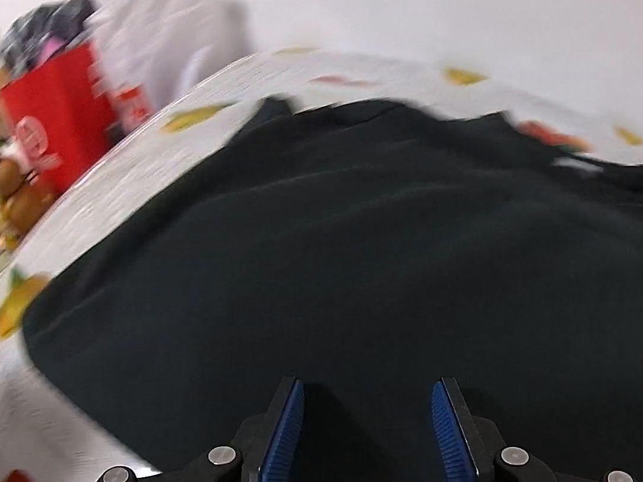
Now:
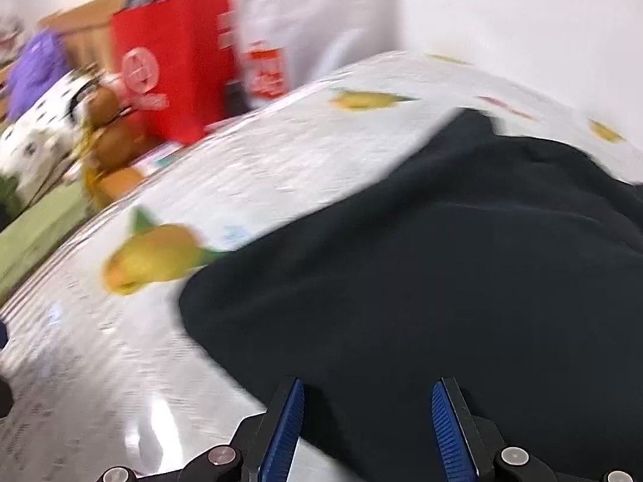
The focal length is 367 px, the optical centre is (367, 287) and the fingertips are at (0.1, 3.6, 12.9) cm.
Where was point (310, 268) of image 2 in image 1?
[99, 285]
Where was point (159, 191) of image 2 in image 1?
[29, 248]
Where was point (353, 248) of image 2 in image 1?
[129, 264]
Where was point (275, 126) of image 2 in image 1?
[114, 166]
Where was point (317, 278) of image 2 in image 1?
[102, 296]
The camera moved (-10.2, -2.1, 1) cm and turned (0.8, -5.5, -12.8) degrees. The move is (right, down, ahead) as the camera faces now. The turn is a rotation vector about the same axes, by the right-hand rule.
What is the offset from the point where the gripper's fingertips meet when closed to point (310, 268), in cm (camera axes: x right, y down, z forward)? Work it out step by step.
Match in image 1: (99, 285)
Lens distortion: too large to triangulate
Depth ≈ 17.1 cm
Right of the camera = (x - centre x) * depth / focal length = (310 - 367) * 17.1 / 367 = -2.7 cm
Down from the camera = (y - centre y) * depth / focal length = (268 - 287) * 17.1 / 367 = -0.9 cm
Offset = (right, down, depth) - fingertips = (-2.7, -0.9, 17.1) - (0.1, 3.6, 12.9) = (-2.8, -4.5, 4.2) cm
Is that point where the fingertips would close? no
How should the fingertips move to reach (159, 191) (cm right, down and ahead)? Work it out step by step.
Match in image 1: (29, 248)
Lens distortion: too large to triangulate
Depth ≈ 22.0 cm
Right of the camera ≈ -14.5 cm
Down from the camera ≈ -6.8 cm
Offset = (right, down, depth) - fingertips = (-14.5, -6.8, 22.0) - (0.1, 3.6, 12.9) = (-14.6, -10.4, 9.1) cm
Is that point where the fingertips would close? no
